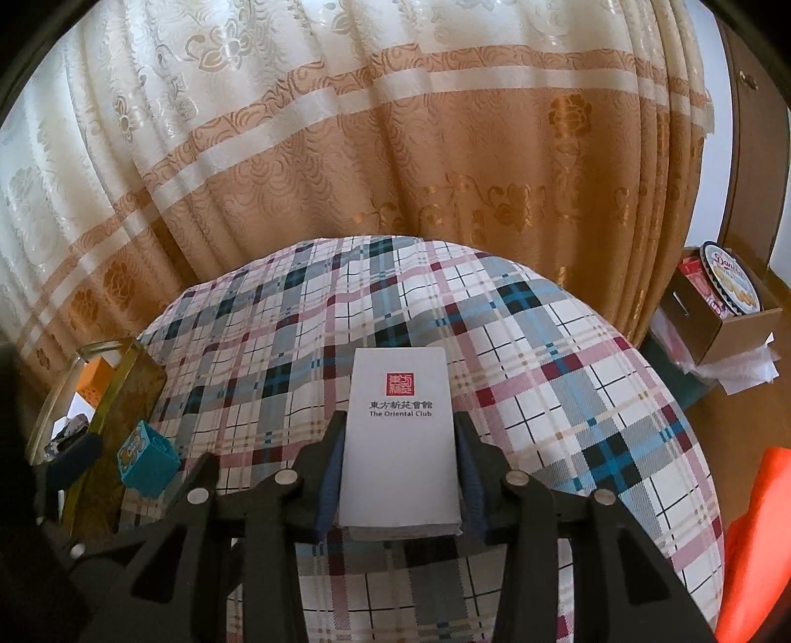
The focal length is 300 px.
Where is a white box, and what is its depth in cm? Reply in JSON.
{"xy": [399, 479], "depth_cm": 9.5}
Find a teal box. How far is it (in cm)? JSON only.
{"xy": [152, 463], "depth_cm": 13.5}
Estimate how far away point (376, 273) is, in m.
0.227
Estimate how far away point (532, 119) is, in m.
0.301
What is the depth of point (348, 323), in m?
0.202
